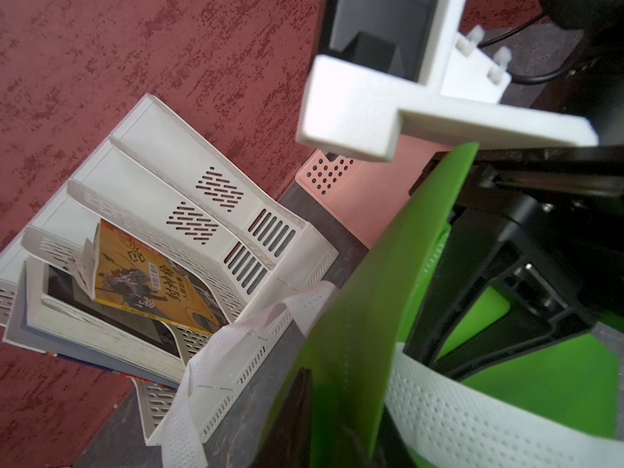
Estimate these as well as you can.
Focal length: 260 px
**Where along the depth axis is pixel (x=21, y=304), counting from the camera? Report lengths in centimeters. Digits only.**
31.9

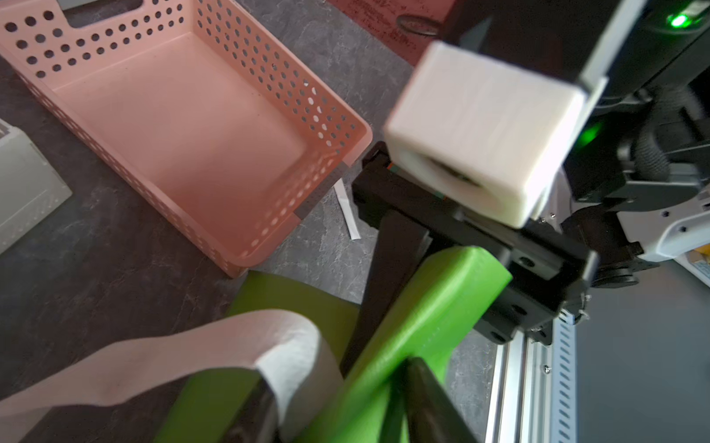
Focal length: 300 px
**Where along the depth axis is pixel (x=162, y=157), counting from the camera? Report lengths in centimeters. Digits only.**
31.3

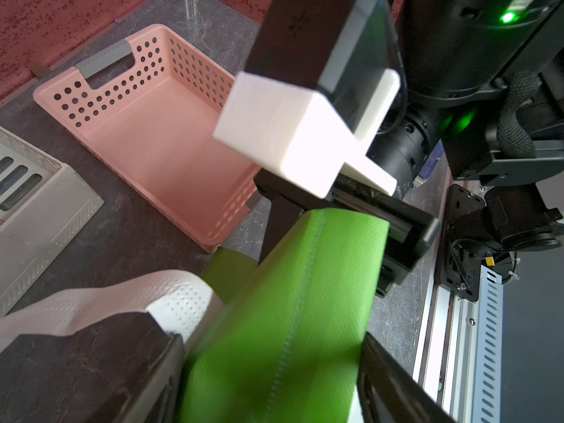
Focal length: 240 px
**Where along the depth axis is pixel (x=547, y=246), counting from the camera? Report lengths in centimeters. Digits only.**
31.8

